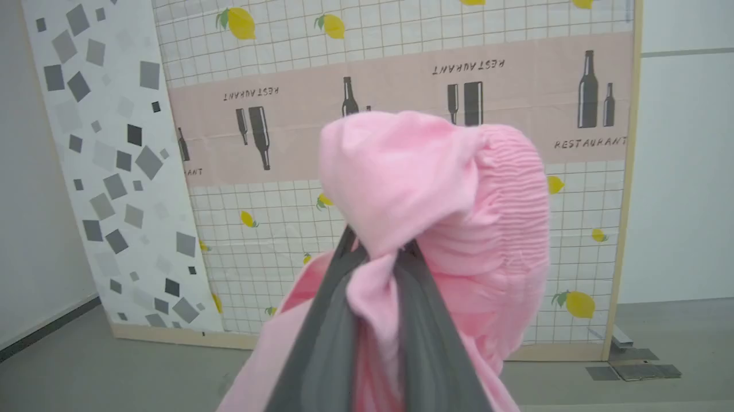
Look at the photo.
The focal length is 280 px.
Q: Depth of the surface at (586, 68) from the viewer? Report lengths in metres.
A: 0.642 m
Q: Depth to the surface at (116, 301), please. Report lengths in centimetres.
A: 107.7 cm
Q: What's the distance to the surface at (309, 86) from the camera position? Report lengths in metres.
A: 0.743 m
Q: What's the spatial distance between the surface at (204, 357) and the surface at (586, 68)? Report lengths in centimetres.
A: 148.7 cm
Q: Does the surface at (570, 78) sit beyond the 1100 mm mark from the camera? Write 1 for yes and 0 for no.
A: 0
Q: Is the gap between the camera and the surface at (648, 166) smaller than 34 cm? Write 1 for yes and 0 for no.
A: 0
